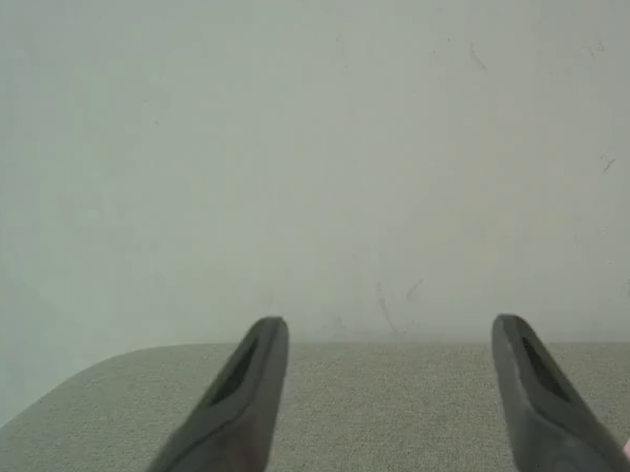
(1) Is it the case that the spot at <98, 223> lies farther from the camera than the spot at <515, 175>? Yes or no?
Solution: Yes
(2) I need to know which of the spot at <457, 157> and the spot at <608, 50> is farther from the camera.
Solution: spot at <457, 157>
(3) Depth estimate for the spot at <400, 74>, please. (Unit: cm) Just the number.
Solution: 49.8
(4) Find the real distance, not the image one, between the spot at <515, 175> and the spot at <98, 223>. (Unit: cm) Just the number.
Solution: 50.4
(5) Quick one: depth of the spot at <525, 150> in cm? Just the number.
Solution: 48.1
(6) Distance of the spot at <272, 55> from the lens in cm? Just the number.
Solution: 53.7
